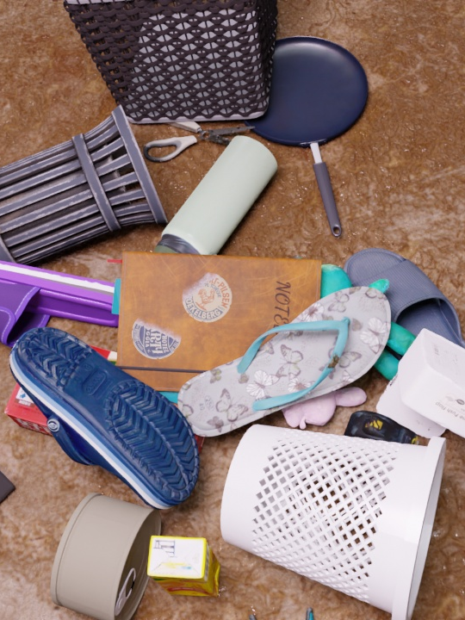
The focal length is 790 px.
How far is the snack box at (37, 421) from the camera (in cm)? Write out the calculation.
Edge pixels: (11, 420), (204, 439)
Real size: about 23.6 cm
Apparent size = sqrt((204 - 11)^2 + (439 - 420)^2) = 194 px
Distance from the camera = focal length * real size / apparent size = 790 * 23.6 / 194 = 96.1 cm
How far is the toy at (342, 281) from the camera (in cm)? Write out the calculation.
Edge pixels: (321, 266), (409, 347)
Real size: about 14.3 cm
Apparent size = sqrt((409 - 321)^2 + (347 - 266)^2) = 120 px
Distance from the camera = focal length * real size / apparent size = 790 * 14.3 / 120 = 94.1 cm
